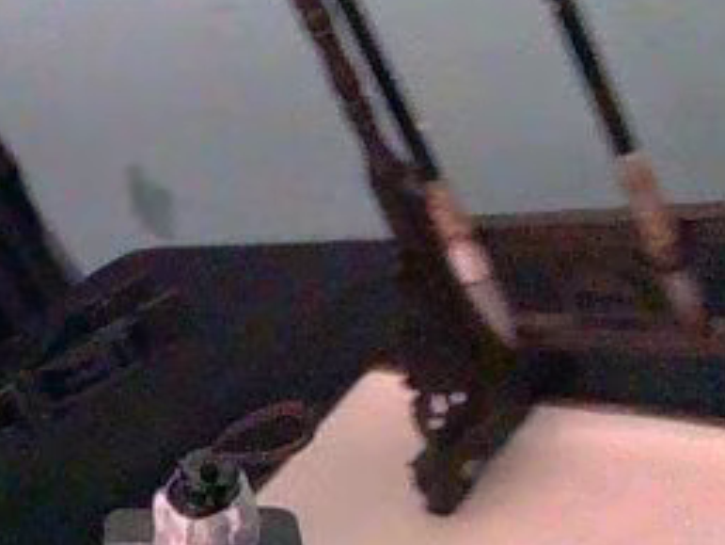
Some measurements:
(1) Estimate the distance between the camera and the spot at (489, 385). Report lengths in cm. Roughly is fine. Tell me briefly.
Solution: Somewhere near 49 cm.
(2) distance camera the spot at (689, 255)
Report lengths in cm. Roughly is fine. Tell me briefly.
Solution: It's about 39 cm away.
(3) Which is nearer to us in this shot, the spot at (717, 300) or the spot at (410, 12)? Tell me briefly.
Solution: The spot at (717, 300) is the nearer one.
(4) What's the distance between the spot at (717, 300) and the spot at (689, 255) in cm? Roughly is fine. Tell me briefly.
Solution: Best guess: 2 cm.
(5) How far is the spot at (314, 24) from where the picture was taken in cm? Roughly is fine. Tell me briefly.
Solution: The depth is 43 cm.
